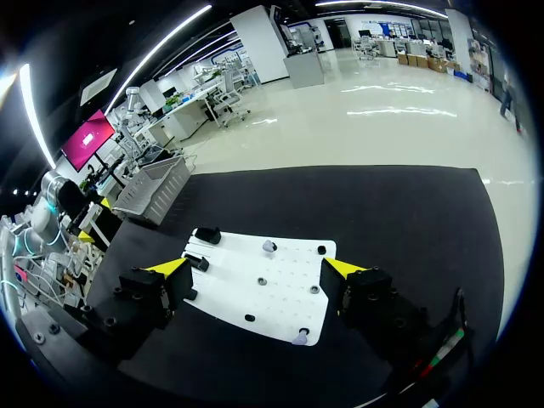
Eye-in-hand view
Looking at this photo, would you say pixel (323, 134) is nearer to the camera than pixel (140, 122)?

Yes.

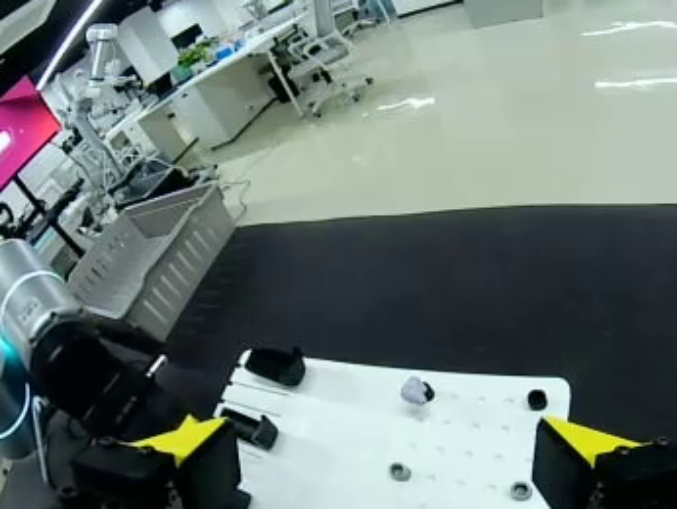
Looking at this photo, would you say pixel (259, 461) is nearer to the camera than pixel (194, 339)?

Yes.

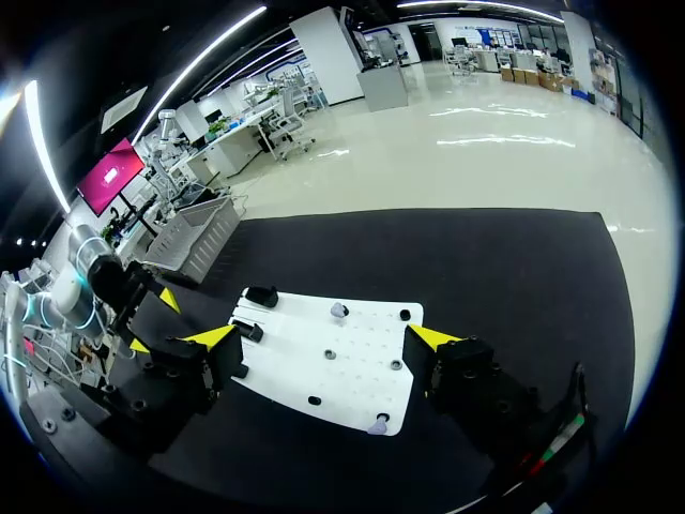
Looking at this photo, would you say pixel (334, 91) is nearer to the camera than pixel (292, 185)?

No.

